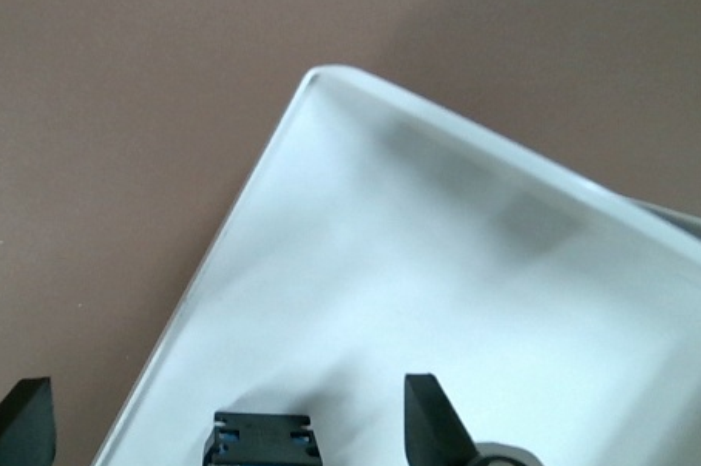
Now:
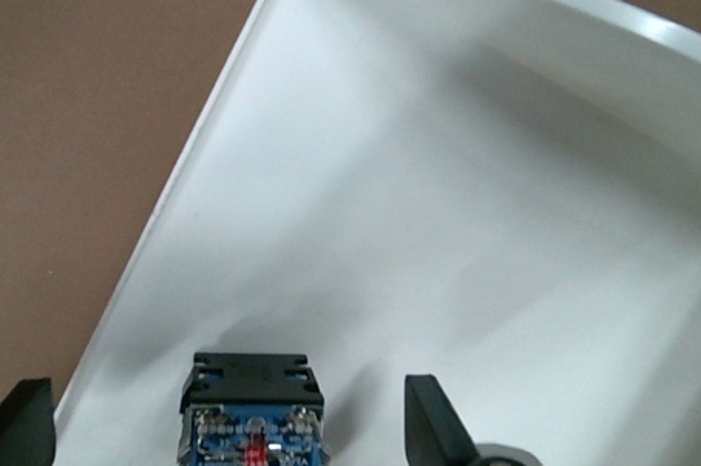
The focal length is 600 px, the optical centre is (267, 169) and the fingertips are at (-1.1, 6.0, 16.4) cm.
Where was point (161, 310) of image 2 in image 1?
[188, 375]
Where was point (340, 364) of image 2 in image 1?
[338, 425]
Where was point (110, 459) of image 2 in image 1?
out of view
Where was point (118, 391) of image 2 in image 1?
[149, 442]
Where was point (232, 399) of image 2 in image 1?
[247, 462]
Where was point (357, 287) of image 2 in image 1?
[354, 359]
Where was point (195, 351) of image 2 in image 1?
[215, 409]
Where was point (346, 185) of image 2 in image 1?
[348, 275]
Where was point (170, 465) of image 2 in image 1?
out of view
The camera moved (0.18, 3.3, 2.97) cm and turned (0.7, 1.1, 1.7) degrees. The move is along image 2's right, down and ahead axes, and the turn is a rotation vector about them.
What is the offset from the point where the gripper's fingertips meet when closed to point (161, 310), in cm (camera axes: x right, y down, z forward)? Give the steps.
Same point in image 1: (188, 375)
Lens distortion: small
Without the rotation = (188, 375) rotated by (-0.7, -1.1, -1.7) degrees = (182, 386)
Parallax in y = 386 - 310 = 76 px
Pixels from centre = 386 - 169 = 217 px
Depth = (focal length × move down - pixels from centre × move ahead) / parallax = (600 × 3.3 - 217 × 2.97) / 76 = (1980 - 644.49) / 76 = 1335.51 / 76 = 17.6 cm
Right of the camera = (x - centre x) × depth / focal length = (161 - 267) × 17.6 / 600 = -3.1 cm
Down from the camera = (y - centre y) × depth / focal length = (310 - 169) × 17.6 / 600 = 4.1 cm
From the fingertips = (right, down, depth) - fingertips = (-3.1, 4.1, 17.6) - (-1.1, 6.0, 16.4) = (-2.0, -1.9, 1.2) cm
Between the fingers? maybe
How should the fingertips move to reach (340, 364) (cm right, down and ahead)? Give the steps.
Same point in image 1: (338, 425)
Lens distortion: small
Without the rotation = (338, 425) rotated by (-0.7, -1.1, -1.7) degrees = (334, 431)
Parallax in y = 431 - 364 = 67 px
Pixels from centre = 431 - 169 = 262 px
Depth = (focal length × move down - pixels from centre × move ahead) / parallax = (600 × 3.3 - 262 × 2.97) / 67 = (1980 - 778.14) / 67 = 1201.86 / 67 = 17.9 cm
Right of the camera = (x - centre x) × depth / focal length = (340 - 267) × 17.9 / 600 = 2.2 cm
Down from the camera = (y - centre y) × depth / focal length = (364 - 169) × 17.9 / 600 = 5.8 cm
From the fingertips = (right, down, depth) - fingertips = (2.2, 5.8, 17.9) - (-1.1, 6.0, 16.4) = (3.3, -0.2, 1.5) cm
Between the fingers? maybe
